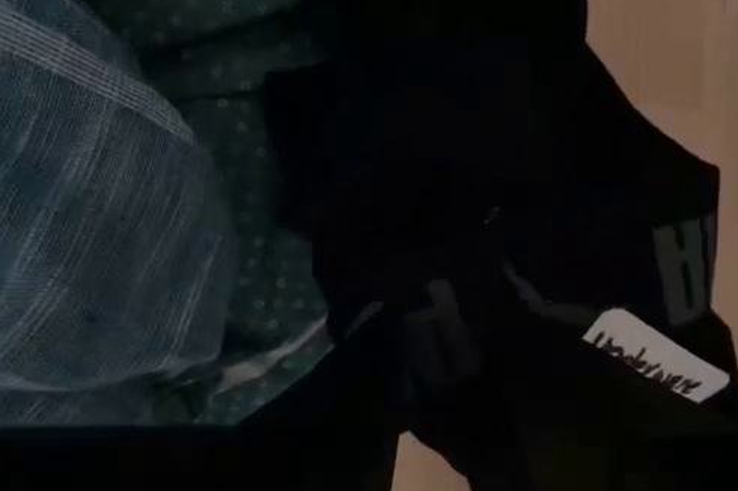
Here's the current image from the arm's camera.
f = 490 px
Query: What sign is the white-and-grey patterned cloth near (82, 249)'s horizontal offset from centre if rightward counts as positive, positive or negative?
Result: Negative
Query: Suppose the white label near (621, 335) gets nudged to the left in the picture; would it end up more centred?
Result: Yes
